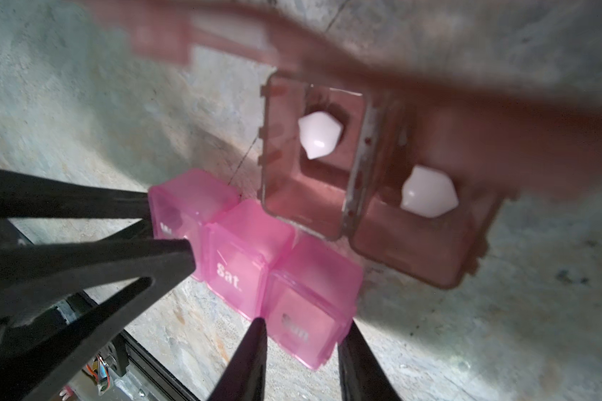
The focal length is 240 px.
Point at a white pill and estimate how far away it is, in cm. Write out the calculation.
Pixel: (320, 128)
Opposite edges: (300, 139), (342, 127)
Apparent size = √((342 - 300)² + (139 - 127)²) = 44 px
Real size ≈ 1.4 cm
Depth = focal length · real size / apparent size = 240 · 1.4 / 44 = 7.6 cm
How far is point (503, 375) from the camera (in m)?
0.081
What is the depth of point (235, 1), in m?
0.079
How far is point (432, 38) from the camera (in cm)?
6.0
